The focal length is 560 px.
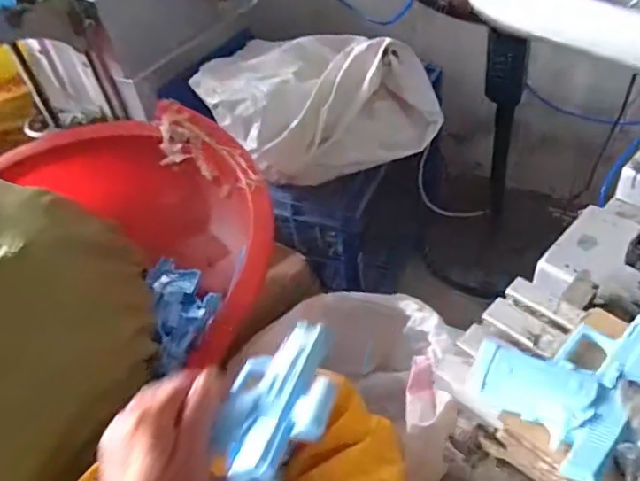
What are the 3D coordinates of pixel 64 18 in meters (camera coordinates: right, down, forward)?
(-0.500, -0.441, 1.232)

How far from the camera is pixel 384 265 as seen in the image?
1.340 meters

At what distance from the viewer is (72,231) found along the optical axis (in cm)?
61.9

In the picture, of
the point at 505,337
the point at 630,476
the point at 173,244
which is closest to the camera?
the point at 630,476

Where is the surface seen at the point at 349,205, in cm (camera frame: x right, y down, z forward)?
(6.9, -7.6, 122.9)

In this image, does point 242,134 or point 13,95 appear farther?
point 13,95

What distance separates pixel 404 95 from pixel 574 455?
3.155 feet

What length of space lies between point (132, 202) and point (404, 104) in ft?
1.904

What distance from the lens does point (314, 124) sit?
1080 mm

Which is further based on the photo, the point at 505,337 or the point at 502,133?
the point at 502,133

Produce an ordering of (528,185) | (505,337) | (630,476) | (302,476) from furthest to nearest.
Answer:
(528,185), (302,476), (505,337), (630,476)

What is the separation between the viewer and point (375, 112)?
3.902 feet

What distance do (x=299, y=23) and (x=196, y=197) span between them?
2.297 feet

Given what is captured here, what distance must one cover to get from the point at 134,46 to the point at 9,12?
305 mm

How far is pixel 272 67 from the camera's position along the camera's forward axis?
1.160 meters

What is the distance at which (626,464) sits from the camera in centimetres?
30.1

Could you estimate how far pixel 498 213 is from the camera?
1.502 meters

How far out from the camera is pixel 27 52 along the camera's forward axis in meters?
1.377

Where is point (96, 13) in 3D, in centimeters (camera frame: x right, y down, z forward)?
(-44.7, -46.1, 125.3)

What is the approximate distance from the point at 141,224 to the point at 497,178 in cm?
88.6

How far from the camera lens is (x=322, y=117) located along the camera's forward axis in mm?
1071

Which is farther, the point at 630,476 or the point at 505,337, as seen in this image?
the point at 505,337

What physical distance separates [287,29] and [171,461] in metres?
1.419
